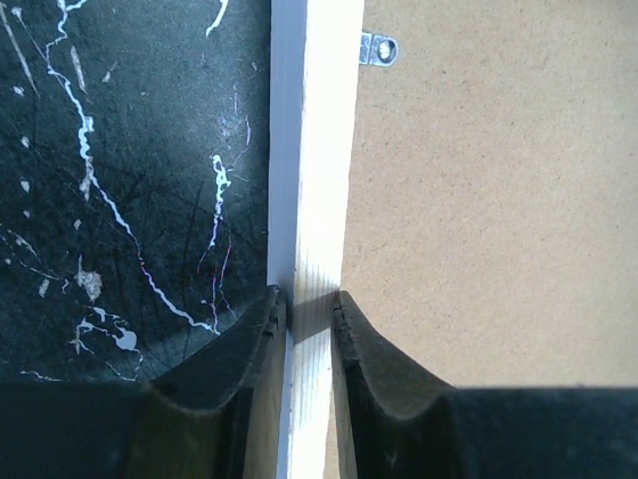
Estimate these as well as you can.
**Tell me how far into the scene the surface at (x=76, y=283) sits, measured from the camera.
A: 2.6 in
B: 10.1 in
C: 5.1 in**
C

**I wonder if the surface at (x=405, y=83) is further away from the camera than the surface at (x=406, y=256).
A: No
B: Yes**
A

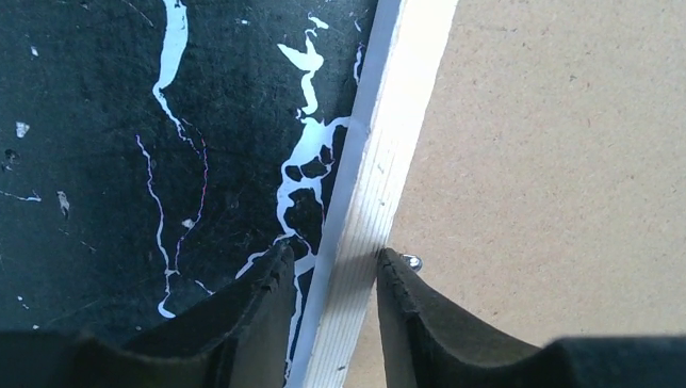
**Tell me how far into the scene the surface at (x=621, y=286) sits, measured from the camera.
A: 13.4 in
B: 7.6 in**
B

**I wonder if the surface at (x=214, y=98) is further away from the camera than the surface at (x=268, y=294).
A: Yes
B: No**
A

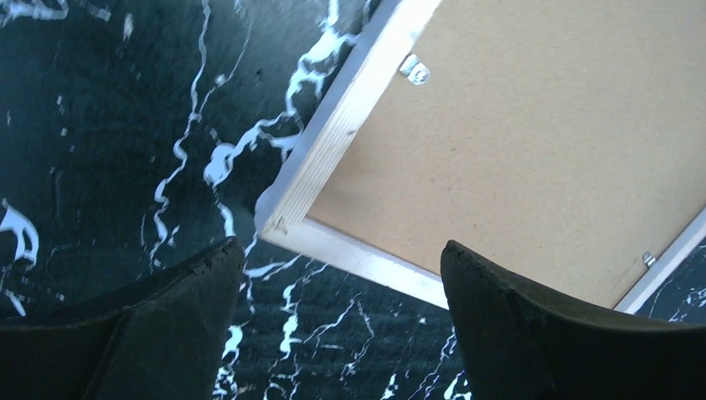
**Tell me how far into the scene the surface at (x=684, y=300) sits, measured from the camera.
A: 14.9 in
B: 27.6 in**
A

**I wonder if the surface at (x=325, y=61) is further away from the camera than the surface at (x=544, y=366).
A: No
B: Yes**
B

